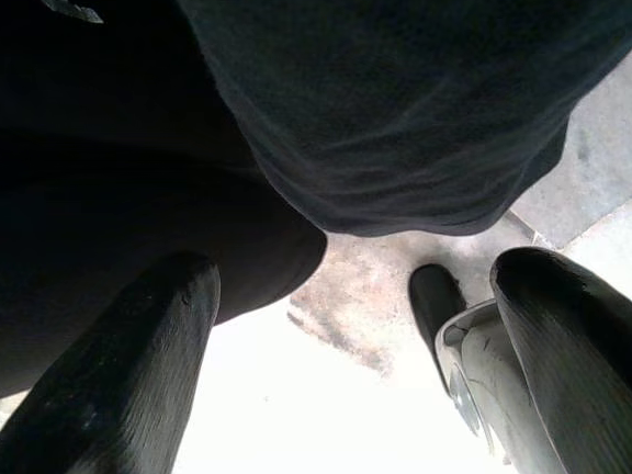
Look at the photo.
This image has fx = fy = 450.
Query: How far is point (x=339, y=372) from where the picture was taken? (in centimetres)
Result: It's about 63.2 centimetres away.
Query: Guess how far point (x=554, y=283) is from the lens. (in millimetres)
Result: It's 78 millimetres away.
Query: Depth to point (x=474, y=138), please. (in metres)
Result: Estimated at 0.088 metres.
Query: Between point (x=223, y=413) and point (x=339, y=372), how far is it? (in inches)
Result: Just about 7.5 inches.
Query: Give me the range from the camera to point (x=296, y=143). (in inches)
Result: Approximately 3.7 inches.
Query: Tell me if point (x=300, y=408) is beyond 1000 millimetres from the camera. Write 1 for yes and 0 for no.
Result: 0
